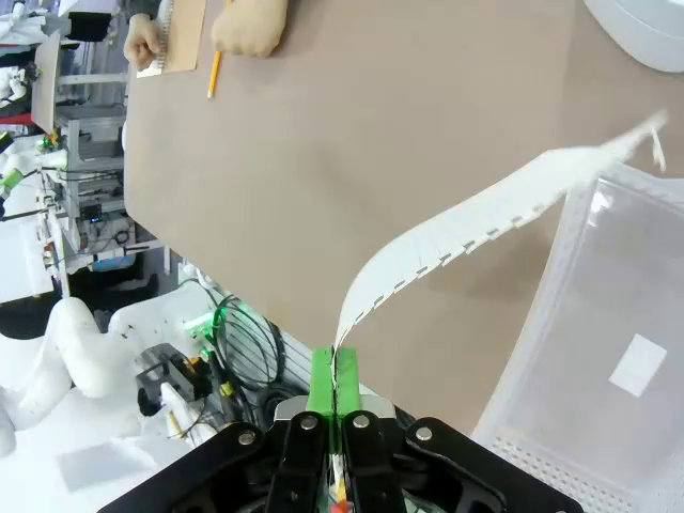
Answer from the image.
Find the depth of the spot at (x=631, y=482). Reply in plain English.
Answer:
26.3 cm, roughly.
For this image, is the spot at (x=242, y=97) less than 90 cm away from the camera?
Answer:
Yes.
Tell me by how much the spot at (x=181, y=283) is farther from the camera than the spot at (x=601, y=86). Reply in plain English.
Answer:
Around 77.1 cm, I think.
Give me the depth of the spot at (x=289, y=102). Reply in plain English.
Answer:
44.0 cm or so.
